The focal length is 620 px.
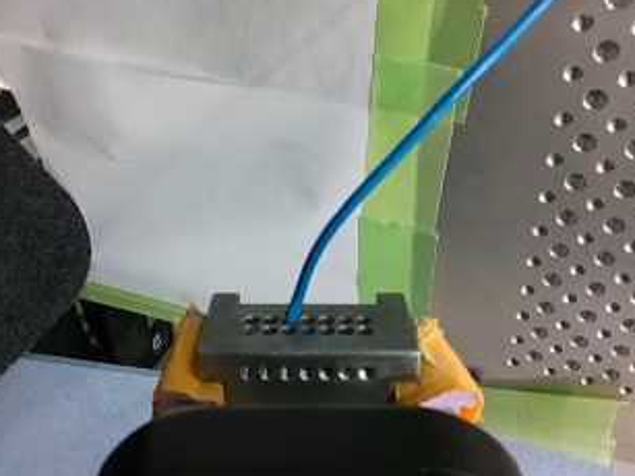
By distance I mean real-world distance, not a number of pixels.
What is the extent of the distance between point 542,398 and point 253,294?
0.192m

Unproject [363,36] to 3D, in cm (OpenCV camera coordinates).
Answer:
(2.0, -8.7, 27.3)

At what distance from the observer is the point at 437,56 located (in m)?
0.266

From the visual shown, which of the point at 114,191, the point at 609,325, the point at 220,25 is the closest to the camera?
the point at 220,25

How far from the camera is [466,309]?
35.5cm

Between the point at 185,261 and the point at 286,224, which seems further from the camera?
the point at 185,261

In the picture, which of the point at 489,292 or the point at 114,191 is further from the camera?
the point at 114,191

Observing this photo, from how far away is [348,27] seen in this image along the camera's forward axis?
0.273 m

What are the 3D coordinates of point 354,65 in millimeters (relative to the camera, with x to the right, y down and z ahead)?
(17, -78, 284)

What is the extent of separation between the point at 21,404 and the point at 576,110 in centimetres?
44.5

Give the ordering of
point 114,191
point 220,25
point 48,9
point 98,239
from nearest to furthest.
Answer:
1. point 220,25
2. point 48,9
3. point 114,191
4. point 98,239

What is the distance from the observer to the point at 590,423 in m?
0.374

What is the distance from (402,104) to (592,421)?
0.226m

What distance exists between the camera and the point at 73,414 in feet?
1.553

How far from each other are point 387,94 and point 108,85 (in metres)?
0.177

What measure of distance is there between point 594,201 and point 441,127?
0.251 feet

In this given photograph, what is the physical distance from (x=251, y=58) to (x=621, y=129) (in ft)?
0.551

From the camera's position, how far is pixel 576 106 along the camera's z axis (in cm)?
25.8

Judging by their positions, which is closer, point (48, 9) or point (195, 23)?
point (195, 23)

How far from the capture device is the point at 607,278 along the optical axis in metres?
0.306

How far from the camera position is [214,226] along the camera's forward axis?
1.288 feet

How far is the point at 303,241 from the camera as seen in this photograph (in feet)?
1.213

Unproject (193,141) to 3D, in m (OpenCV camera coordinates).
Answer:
(-0.071, -0.055, 0.358)
